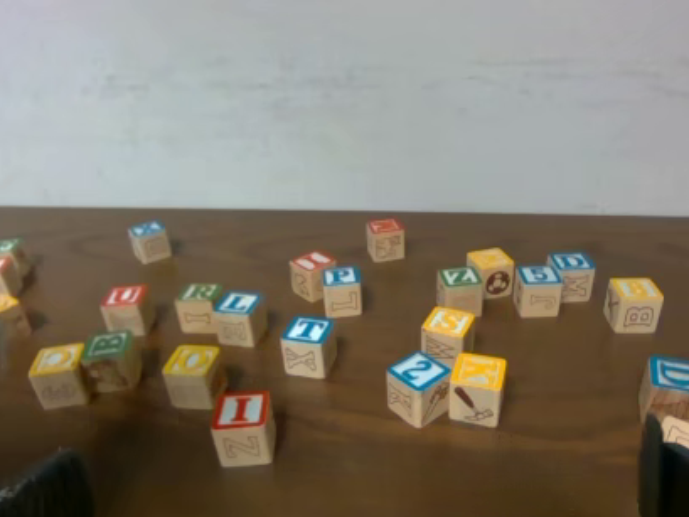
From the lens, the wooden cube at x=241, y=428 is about 29.9 cm away.
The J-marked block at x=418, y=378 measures 3.7 cm across.
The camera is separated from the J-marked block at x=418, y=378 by 32.4 cm.
